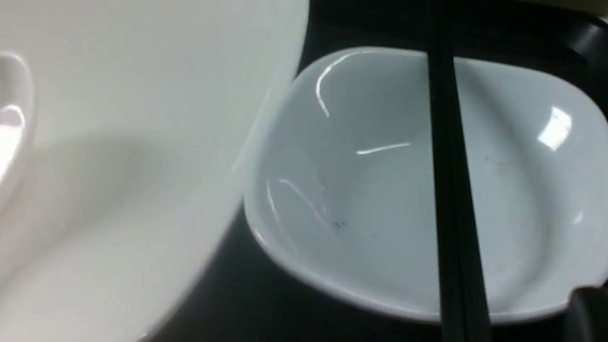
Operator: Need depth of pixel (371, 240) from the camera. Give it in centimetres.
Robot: Somewhere near 27.6 centimetres.
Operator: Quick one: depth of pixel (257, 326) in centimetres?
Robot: It's 25.2 centimetres away.
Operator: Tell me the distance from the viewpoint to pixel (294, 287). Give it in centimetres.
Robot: Depth: 26.3 centimetres.
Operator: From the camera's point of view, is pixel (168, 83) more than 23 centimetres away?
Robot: Yes.
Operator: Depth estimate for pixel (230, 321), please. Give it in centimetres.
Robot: It's roughly 25.4 centimetres from the lens.
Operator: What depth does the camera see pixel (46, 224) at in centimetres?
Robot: About 28.2 centimetres from the camera.
